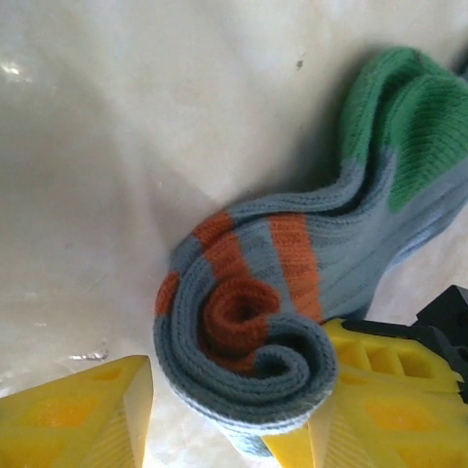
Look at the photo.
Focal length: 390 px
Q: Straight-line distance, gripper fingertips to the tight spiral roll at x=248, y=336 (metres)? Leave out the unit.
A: 0.013
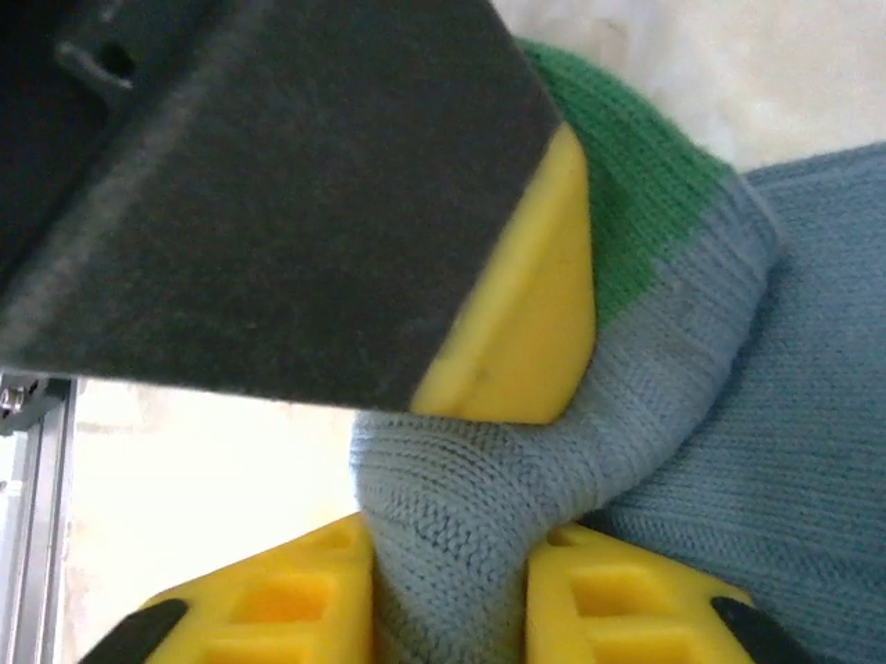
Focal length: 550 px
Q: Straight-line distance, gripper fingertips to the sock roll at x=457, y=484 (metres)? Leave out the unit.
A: 0.029
